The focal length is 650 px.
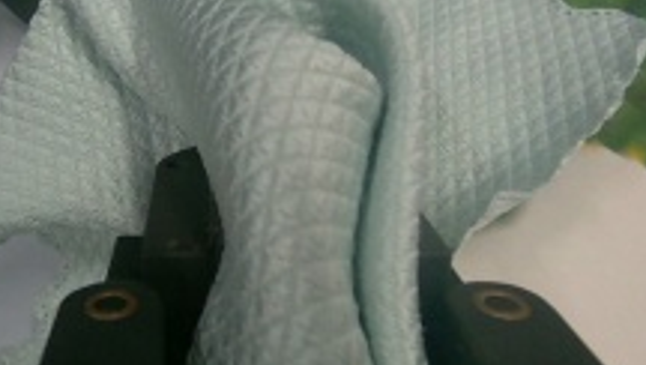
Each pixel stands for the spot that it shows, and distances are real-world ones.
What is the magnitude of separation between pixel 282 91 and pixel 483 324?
3.3 centimetres

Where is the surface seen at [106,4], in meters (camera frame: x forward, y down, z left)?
(0.093, -0.027, 0.032)

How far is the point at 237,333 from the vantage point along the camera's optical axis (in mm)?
69

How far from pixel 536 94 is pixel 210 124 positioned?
0.157 feet

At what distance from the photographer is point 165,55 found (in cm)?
9.1

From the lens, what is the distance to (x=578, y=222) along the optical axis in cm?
12.2

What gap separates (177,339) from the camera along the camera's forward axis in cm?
7.4

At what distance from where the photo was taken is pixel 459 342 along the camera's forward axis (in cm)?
7.1

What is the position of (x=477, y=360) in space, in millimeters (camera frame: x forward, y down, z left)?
(67, 17, -14)

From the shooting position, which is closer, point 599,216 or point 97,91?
point 97,91

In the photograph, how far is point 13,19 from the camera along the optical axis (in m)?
0.149

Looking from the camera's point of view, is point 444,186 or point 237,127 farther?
point 444,186

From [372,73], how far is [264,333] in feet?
0.124

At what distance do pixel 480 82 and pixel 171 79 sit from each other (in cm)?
4.5

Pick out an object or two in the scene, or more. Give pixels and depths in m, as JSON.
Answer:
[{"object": "book", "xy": [626, 240], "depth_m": 0.122}]

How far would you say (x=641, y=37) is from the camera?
0.323 feet

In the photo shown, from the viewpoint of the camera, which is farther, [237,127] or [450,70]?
[450,70]

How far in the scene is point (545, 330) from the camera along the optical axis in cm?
7.2
